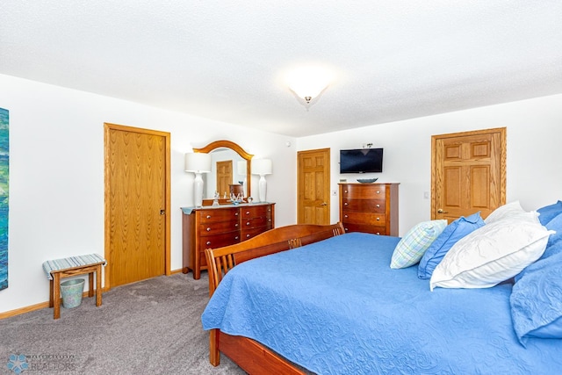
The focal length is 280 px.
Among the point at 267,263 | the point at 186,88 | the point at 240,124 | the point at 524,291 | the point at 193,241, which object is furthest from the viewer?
the point at 240,124

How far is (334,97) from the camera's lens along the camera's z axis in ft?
11.1

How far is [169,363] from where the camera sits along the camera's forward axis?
2.00m

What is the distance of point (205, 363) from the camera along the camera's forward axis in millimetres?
1988

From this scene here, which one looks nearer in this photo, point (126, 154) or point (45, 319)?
point (45, 319)

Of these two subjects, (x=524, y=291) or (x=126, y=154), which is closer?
(x=524, y=291)

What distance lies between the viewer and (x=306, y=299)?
1.46 m

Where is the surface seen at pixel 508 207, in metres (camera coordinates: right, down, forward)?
(1.83, 0.16, 2.23)

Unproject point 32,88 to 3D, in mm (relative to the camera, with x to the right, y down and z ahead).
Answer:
(-2552, -1021, 2869)

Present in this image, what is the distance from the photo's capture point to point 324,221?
18.3ft

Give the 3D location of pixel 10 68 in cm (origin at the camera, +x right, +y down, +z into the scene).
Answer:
(-246, -109, 254)

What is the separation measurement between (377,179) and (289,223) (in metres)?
2.08

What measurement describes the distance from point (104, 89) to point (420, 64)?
3259mm

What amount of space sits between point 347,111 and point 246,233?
2367mm

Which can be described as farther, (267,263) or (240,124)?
(240,124)

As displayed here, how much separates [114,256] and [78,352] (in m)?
1.52

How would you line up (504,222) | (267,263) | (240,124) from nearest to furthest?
(504,222) → (267,263) → (240,124)

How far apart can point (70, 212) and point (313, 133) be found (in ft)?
13.7

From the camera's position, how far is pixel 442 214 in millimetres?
4254

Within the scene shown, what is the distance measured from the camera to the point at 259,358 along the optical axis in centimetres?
164

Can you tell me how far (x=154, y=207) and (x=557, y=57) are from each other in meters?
4.55

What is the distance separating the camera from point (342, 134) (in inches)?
211

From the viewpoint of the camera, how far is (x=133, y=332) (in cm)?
240
